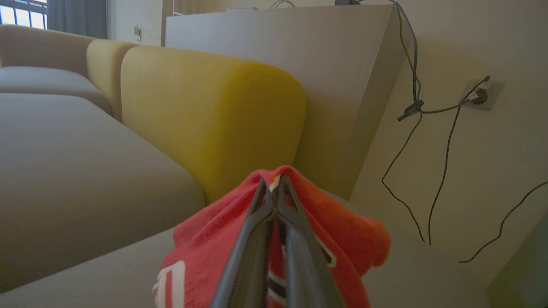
1. In this image, which is closer: the surface at (90,67) or the surface at (189,91)?
the surface at (189,91)
2. Tell me the distance from the viewpoint to the surface at (152,273). Round it.
approximately 26 centimetres
3. Estimate the distance between the camera and the surface at (423,149). Round it.
approximately 72 centimetres
4. Please tell me the depth of the surface at (288,117) as seen from the camera. Round it.
approximately 67 centimetres
